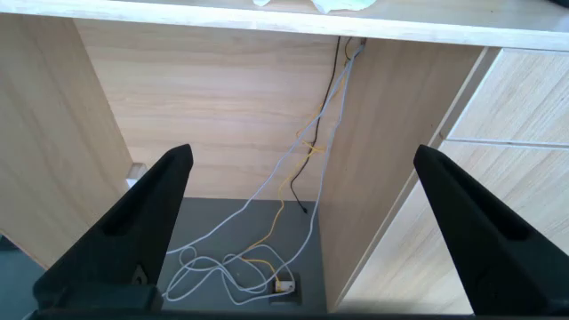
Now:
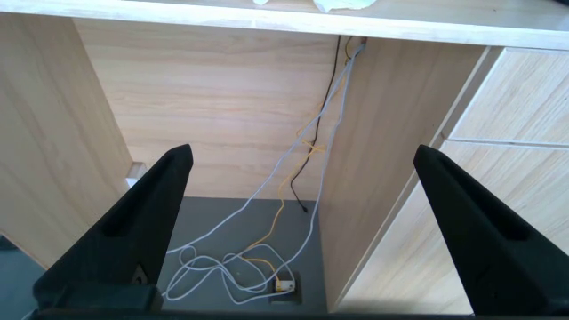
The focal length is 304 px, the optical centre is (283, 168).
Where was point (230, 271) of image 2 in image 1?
[230, 272]
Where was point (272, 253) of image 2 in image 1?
[272, 254]
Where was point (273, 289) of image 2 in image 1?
[273, 289]
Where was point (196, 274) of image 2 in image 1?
[195, 274]
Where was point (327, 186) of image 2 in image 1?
[327, 186]
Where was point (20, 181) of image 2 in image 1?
[20, 181]
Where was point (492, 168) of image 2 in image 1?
[491, 168]
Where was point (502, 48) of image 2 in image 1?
[500, 49]
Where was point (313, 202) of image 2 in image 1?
[313, 202]
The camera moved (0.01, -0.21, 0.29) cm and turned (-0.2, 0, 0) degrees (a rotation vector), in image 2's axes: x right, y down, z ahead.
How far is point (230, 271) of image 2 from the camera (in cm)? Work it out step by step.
In image 1: (230, 272)
Lens distortion: small
Corrected for the turn = (230, 272) rotated by (0.2, 0, 0) degrees = (230, 271)
Parallax in x = 230 - 230 = 0 px, too small to triangulate
Estimated depth ~ 106.2 cm
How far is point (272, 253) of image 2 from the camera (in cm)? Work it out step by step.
In image 1: (272, 254)
Lens distortion: small
Corrected for the turn = (272, 254) rotated by (0.2, 0, 0) degrees = (272, 253)
Parallax in x = 272 - 272 = 0 px, too small to triangulate
Estimated depth ~ 110.9 cm
